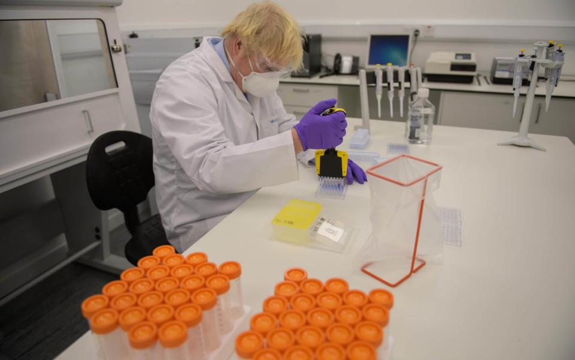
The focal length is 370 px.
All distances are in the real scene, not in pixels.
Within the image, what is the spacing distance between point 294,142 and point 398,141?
2.37 ft

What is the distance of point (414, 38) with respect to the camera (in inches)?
122

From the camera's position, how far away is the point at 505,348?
647 millimetres

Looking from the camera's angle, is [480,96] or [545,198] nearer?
[545,198]

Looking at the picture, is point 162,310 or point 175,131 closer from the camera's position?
point 162,310

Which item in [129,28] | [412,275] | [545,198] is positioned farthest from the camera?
[129,28]

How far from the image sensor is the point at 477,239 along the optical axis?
0.95 metres

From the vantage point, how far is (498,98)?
2551 mm

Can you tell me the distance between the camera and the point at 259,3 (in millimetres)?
1239

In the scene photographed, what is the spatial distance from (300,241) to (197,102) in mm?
564

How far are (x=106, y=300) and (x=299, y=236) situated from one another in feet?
1.58

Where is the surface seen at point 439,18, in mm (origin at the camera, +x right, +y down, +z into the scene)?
(1240, -1318, 3000)

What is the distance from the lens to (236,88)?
134cm

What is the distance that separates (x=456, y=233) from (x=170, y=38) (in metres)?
2.21

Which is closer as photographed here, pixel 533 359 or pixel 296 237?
pixel 533 359

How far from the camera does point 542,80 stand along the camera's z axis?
1688 mm

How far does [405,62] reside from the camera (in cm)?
308

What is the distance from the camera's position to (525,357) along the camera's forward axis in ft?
2.07

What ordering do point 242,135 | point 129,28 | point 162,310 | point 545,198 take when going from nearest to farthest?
1. point 162,310
2. point 545,198
3. point 242,135
4. point 129,28

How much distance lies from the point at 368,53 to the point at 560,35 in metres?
1.41

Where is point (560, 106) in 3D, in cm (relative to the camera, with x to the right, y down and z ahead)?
(180, -48, 243)

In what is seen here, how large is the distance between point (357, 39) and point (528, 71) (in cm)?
190

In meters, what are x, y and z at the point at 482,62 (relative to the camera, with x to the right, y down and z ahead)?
(1.61, -0.97, 3.03)
